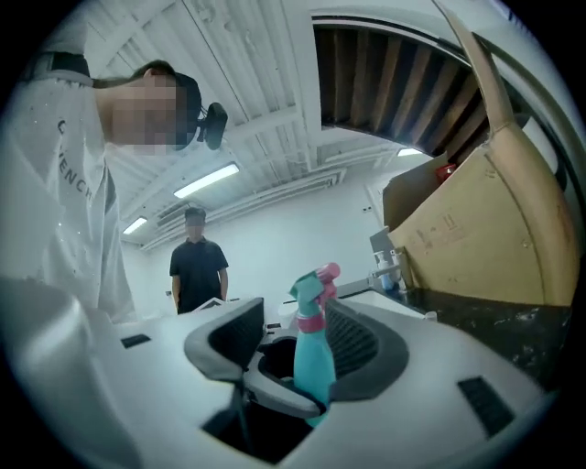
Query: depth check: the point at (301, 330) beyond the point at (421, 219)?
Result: No
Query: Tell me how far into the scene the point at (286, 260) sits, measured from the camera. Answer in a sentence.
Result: The camera is 2.60 metres from the point at (286, 260).
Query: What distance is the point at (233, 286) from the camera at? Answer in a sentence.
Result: Its depth is about 2.67 metres.
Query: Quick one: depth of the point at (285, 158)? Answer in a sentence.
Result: The depth is 2.23 metres.
